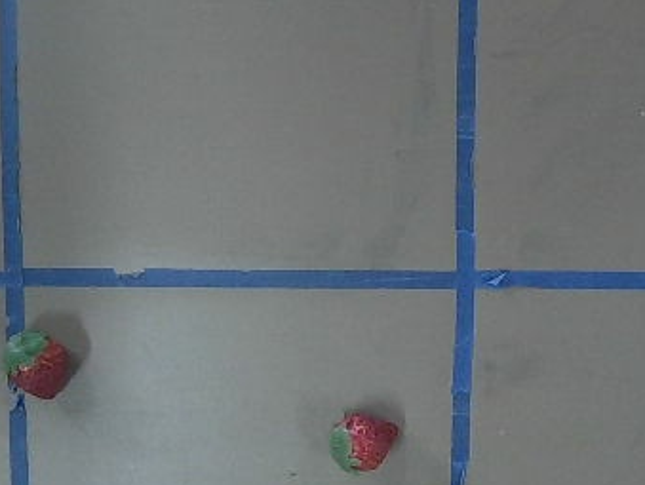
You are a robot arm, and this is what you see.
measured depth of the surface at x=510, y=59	469 mm
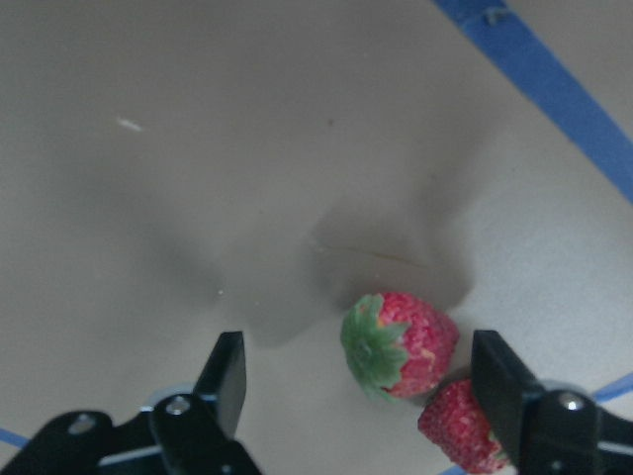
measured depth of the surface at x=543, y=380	167 mm
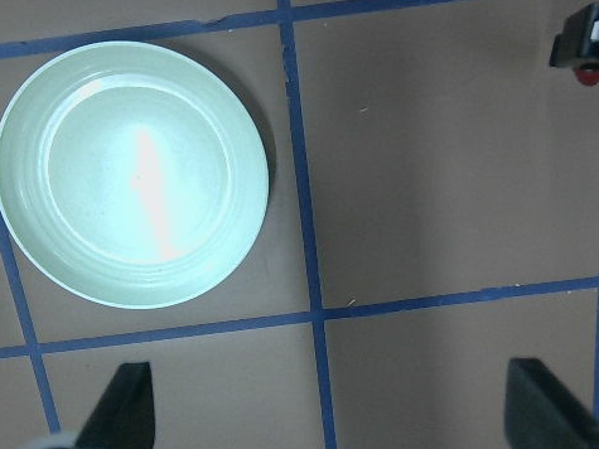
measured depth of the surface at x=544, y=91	443 mm
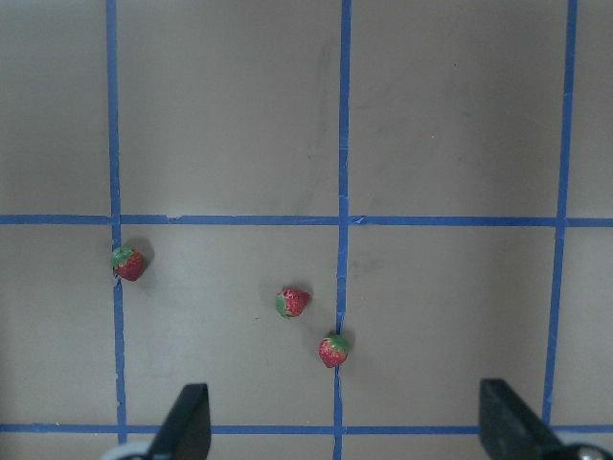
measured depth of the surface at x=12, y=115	464 mm
